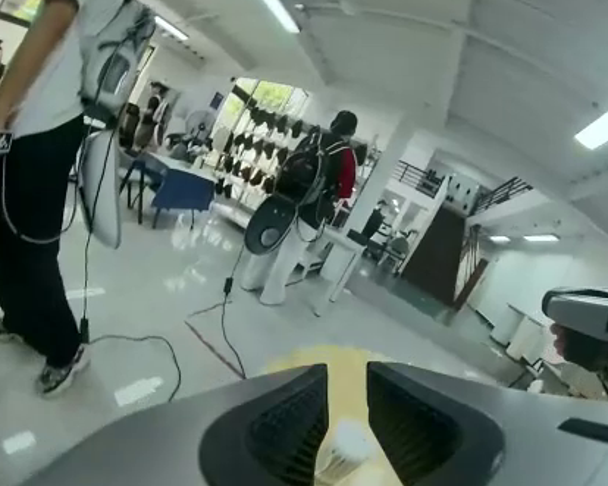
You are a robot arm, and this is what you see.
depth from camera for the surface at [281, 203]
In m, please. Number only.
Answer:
1.63
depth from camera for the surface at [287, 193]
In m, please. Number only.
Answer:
1.64
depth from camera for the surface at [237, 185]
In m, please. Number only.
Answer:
3.32
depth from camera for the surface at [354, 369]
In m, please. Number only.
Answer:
0.42
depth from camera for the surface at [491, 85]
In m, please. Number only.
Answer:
1.51
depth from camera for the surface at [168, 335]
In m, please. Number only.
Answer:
1.13
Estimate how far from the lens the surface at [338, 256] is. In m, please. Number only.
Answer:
2.98
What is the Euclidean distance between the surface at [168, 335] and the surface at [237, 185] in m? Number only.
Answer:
2.60
